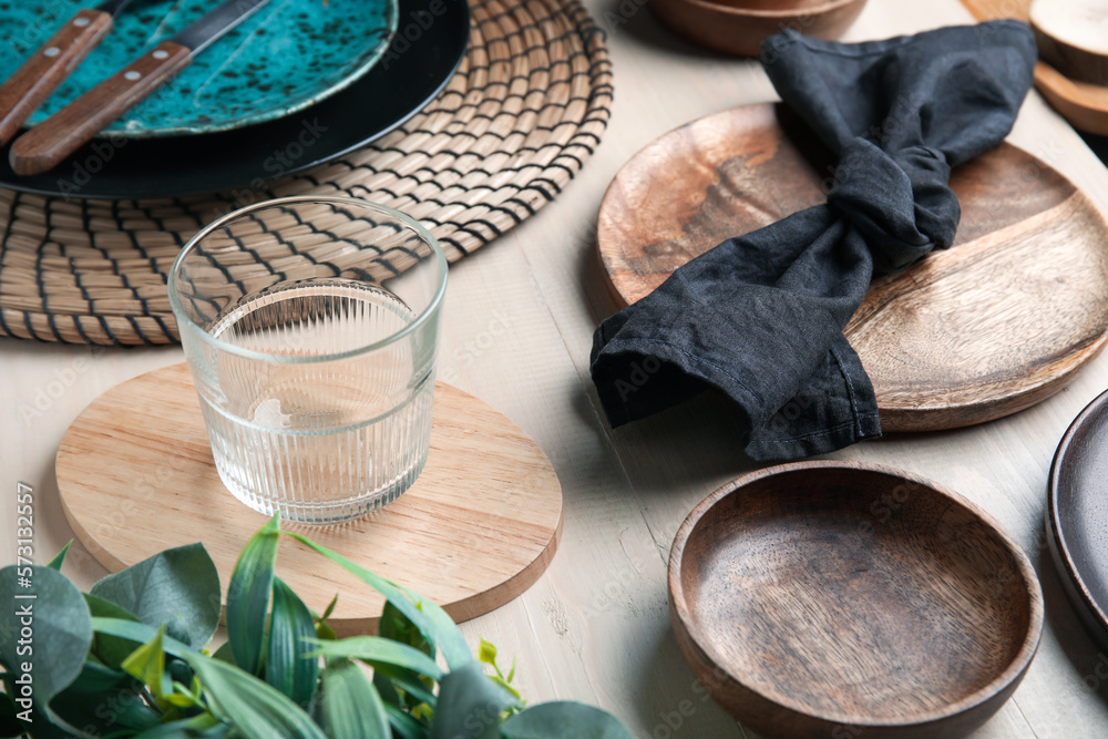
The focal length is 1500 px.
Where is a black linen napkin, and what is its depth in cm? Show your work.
Pixel: (827, 247)
Edges: (621, 423), (993, 21)
Size in the image = sqrt((993 - 621)^2 + (423 - 21)^2) = 548 px
True size: about 19.7 cm
Depth = focal length * true size / size in the image = 1500 * 19.7 / 548 = 53.9 cm
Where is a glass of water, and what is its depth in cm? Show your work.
Pixel: (313, 350)
Edges: (299, 197), (328, 521)
Size in the image = sqrt((328 - 299)^2 + (521 - 197)^2) = 325 px
True size: about 10.1 cm
Depth = focal length * true size / size in the image = 1500 * 10.1 / 325 = 46.6 cm
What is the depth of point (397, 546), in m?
0.468
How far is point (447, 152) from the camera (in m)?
0.622
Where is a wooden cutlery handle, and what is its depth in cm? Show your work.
Pixel: (94, 110)
Edges: (12, 167), (187, 48)
Size in the image = sqrt((187 - 12)^2 + (167 - 48)^2) = 212 px
True size: about 7.6 cm
Depth = focal length * true size / size in the image = 1500 * 7.6 / 212 = 53.8 cm
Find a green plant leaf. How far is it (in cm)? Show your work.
Pixel: (408, 606)
Edges: (286, 531), (472, 657)
Size in the image = sqrt((472 - 286)^2 + (657 - 531)^2) = 225 px
True size: about 5.5 cm
Depth = focal length * true size / size in the image = 1500 * 5.5 / 225 = 36.7 cm
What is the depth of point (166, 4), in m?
0.633
